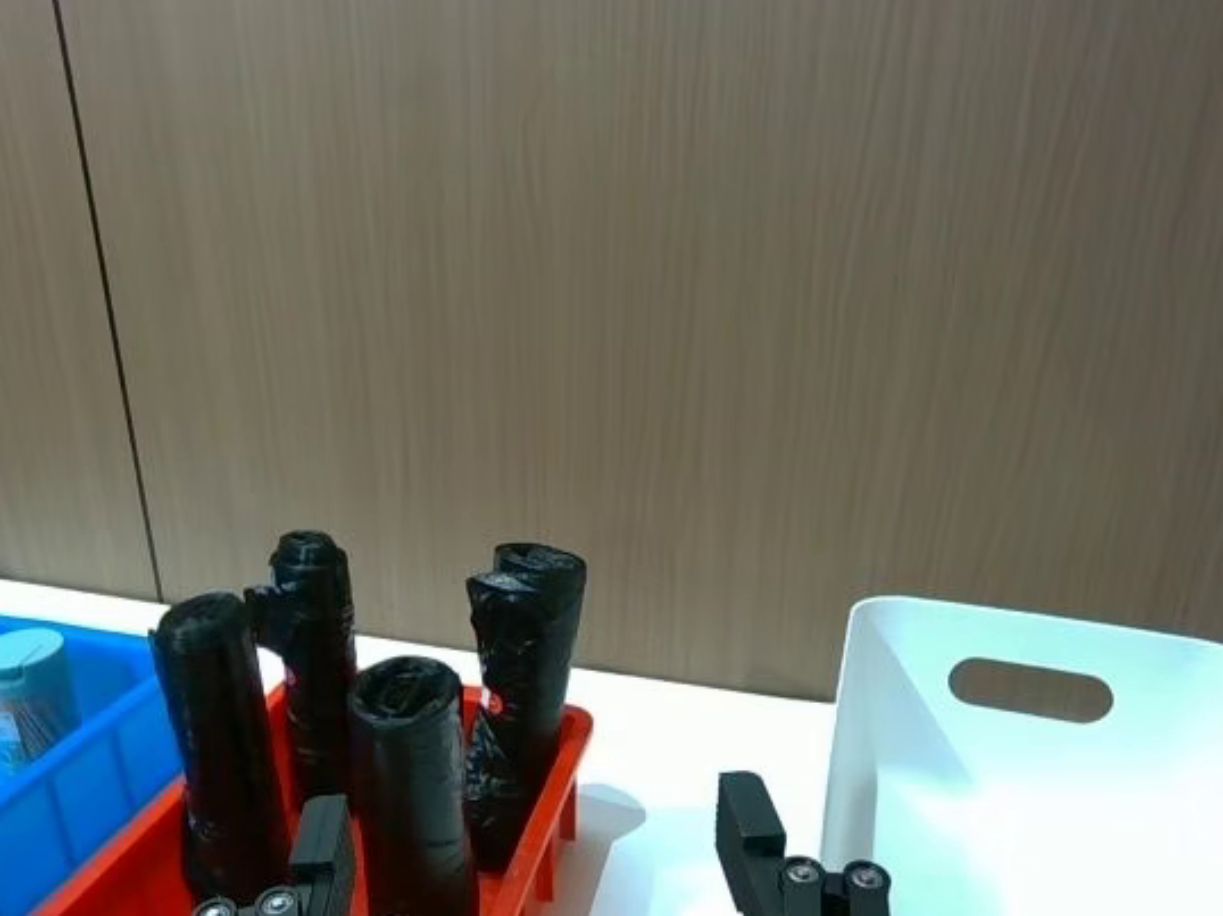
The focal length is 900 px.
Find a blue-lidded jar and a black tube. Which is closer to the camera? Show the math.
Blue-lidded jar: pixel (21, 667), depth ≈ 49.6 cm
Black tube: pixel (233, 842), depth ≈ 39.3 cm
Compare the depths: 39.3 < 49.6
Closer: black tube
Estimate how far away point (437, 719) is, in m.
0.31
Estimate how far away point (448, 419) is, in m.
0.62
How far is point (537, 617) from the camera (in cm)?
41.9
